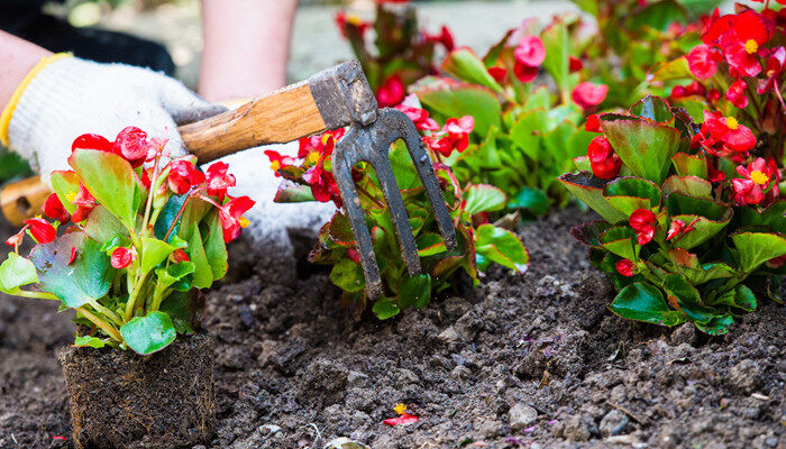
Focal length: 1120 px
The longest side of the rusty metal tine at x=356, y=211 is approximately 3.7 inches.
Measured end to end, the green leaf at x=462, y=102 is approximately 2.7 inches.
A gripper closing on the wooden handle at x=255, y=124 needs an opening of about 1.1 inches.
Of the green leaf at x=462, y=102 and the metal prongs at x=380, y=161, the camera is closer to the metal prongs.
The width of the begonia plant at x=418, y=209 is 7.0 inches.
